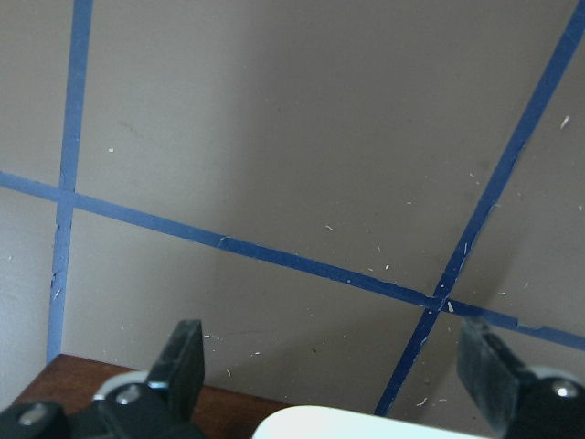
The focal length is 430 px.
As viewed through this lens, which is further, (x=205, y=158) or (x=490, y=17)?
(x=205, y=158)

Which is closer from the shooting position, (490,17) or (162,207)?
(490,17)

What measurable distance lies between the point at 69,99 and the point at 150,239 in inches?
3.62

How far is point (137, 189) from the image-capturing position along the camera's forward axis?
0.838 feet

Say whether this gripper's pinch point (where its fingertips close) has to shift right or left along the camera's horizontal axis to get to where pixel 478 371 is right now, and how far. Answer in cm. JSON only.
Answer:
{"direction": "right", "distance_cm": 4.1}

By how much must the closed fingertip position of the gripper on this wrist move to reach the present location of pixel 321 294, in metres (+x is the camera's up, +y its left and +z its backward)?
(-0.010, -0.002, -0.115)

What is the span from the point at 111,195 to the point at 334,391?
20.0cm

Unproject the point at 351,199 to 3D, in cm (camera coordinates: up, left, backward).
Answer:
(1.1, -3.0, -24.9)

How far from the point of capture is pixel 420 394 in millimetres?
299

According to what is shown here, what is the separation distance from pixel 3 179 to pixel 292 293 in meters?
0.19

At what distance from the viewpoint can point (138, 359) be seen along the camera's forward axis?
0.30 m

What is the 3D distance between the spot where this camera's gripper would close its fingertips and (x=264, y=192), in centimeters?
11.1

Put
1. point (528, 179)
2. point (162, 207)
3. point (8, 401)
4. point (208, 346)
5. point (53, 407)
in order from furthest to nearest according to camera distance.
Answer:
point (8, 401) > point (208, 346) > point (162, 207) > point (528, 179) > point (53, 407)

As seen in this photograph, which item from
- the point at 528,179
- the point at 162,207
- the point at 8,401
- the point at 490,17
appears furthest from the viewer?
the point at 8,401

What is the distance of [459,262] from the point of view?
0.850 ft

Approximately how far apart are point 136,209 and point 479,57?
21.0cm

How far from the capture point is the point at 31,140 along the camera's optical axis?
0.815 ft

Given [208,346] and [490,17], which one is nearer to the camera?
[490,17]

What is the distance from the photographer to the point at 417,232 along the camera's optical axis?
254mm

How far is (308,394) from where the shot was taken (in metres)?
0.31

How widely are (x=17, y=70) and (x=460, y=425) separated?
14.30 inches

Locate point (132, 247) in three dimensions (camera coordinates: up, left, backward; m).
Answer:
(-0.018, 0.106, -0.271)

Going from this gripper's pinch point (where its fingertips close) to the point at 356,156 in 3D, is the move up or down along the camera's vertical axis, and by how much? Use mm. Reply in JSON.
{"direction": "up", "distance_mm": 73}

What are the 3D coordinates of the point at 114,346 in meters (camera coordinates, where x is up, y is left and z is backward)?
(-0.090, 0.131, -0.301)

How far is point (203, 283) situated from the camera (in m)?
0.28

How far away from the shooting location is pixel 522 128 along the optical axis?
0.747 ft

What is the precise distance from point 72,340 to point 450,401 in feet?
0.89
